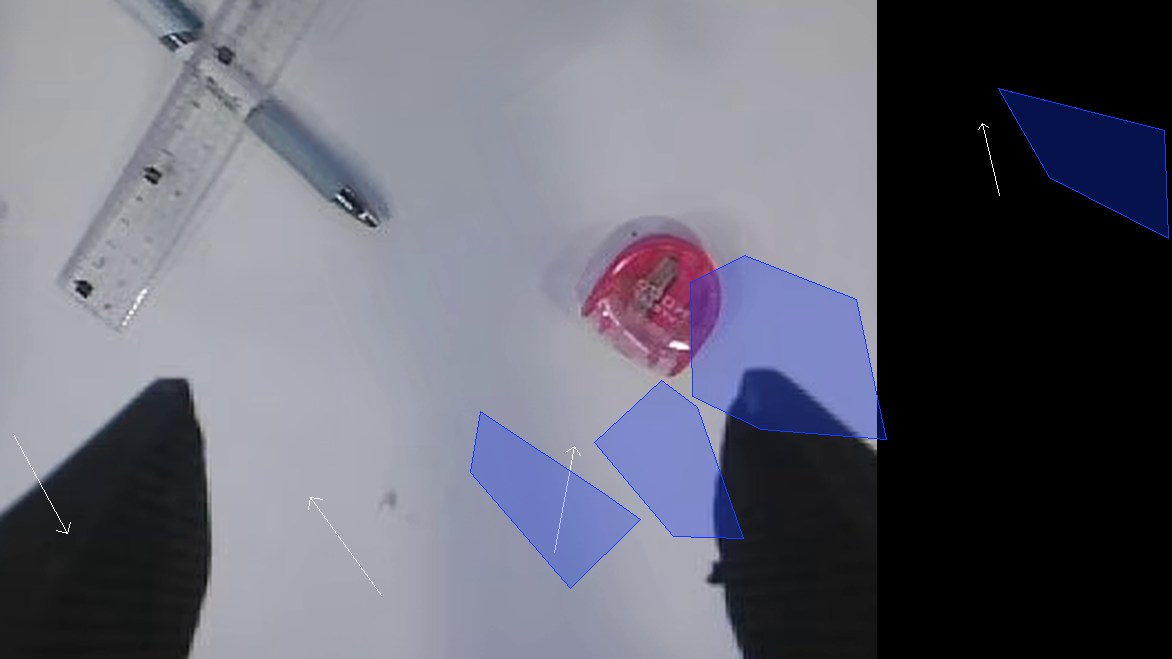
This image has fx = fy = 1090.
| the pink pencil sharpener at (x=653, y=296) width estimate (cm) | 4.2 |
